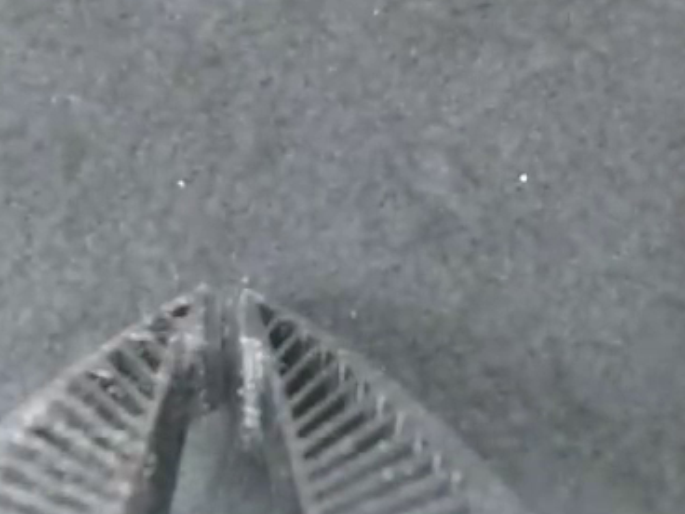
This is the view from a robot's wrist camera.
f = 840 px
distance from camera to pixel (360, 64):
14.4 cm.
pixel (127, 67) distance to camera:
14.2 cm.
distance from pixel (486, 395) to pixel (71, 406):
7.0 cm.
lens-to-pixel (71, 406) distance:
10.0 cm.
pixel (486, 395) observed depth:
14.2 cm.
